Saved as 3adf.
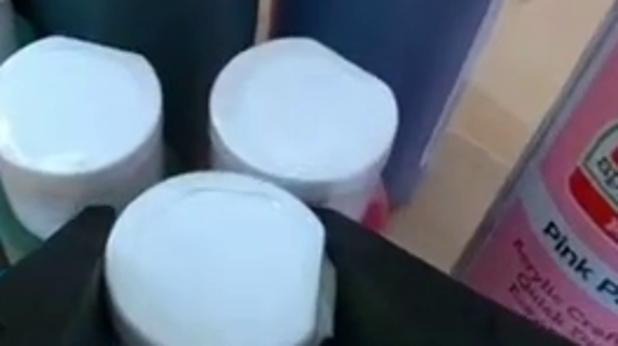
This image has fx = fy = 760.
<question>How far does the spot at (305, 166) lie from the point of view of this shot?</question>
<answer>4.2in</answer>
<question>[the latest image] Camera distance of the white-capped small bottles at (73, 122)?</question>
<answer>4.1in</answer>
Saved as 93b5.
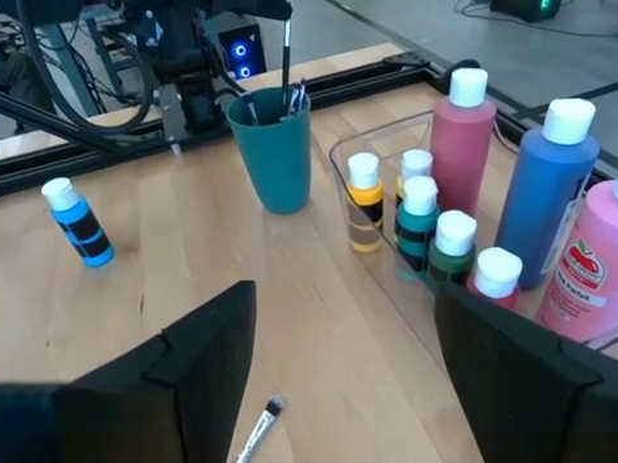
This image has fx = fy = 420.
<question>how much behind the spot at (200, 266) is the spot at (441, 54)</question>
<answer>94.3in</answer>
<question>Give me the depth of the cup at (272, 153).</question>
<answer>16.5in</answer>
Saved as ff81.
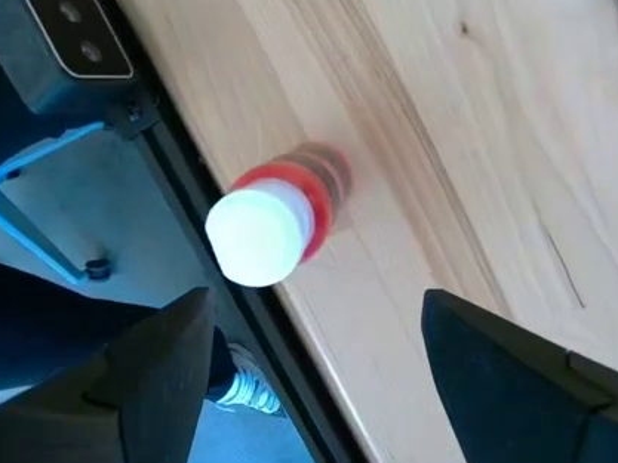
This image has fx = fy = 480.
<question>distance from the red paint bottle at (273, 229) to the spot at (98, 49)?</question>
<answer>5.1in</answer>
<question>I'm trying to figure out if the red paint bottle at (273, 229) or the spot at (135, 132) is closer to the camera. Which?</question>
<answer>the red paint bottle at (273, 229)</answer>
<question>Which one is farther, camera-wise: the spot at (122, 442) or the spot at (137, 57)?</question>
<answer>the spot at (137, 57)</answer>
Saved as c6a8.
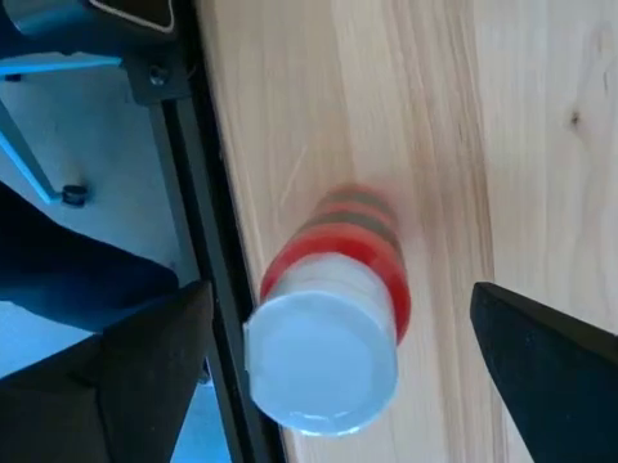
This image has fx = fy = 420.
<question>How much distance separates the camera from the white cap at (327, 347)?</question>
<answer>2.6in</answer>
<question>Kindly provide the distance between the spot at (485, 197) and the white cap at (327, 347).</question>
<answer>4.3in</answer>
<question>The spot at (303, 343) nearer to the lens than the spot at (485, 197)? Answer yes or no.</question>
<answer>yes</answer>
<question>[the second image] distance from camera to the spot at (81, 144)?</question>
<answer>23.0in</answer>
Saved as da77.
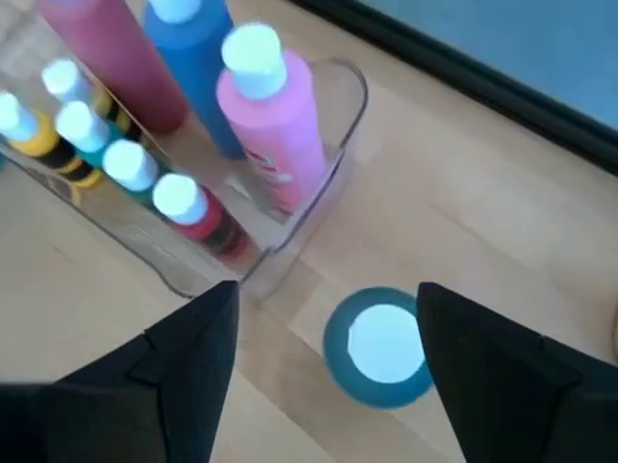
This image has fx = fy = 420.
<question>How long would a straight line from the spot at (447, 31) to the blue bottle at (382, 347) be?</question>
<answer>57.8in</answer>
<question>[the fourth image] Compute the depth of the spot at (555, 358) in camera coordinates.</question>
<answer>3.0in</answer>
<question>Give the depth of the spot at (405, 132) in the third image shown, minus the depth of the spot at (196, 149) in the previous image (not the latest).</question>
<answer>1.7in</answer>
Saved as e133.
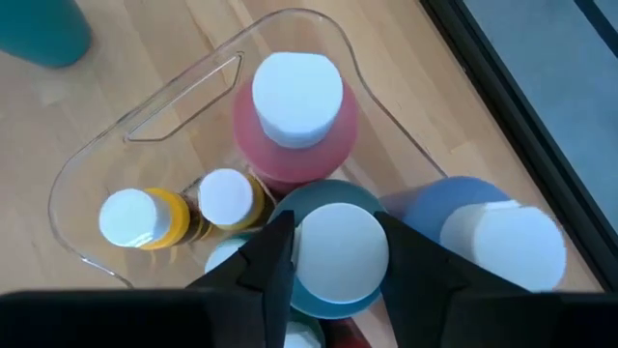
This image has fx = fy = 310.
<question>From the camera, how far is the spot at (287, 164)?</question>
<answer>4.5in</answer>
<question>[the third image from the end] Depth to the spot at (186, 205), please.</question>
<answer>6.8in</answer>
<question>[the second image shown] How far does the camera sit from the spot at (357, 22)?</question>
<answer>138.2in</answer>
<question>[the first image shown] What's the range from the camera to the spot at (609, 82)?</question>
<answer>4.6in</answer>
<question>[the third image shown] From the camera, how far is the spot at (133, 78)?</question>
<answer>8.3in</answer>
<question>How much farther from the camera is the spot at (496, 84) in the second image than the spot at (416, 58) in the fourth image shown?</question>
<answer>90.1in</answer>
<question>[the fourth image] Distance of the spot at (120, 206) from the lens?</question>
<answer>43.6in</answer>
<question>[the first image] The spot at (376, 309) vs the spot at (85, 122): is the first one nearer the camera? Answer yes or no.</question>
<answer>yes</answer>
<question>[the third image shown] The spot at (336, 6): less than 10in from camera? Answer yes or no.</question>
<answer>yes</answer>
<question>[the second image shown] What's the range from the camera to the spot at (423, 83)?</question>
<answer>27.1in</answer>
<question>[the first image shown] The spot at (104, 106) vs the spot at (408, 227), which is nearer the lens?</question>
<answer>the spot at (104, 106)</answer>
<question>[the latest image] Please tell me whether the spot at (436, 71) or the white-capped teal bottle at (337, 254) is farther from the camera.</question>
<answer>the spot at (436, 71)</answer>
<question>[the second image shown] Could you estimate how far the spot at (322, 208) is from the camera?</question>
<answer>19.2in</answer>
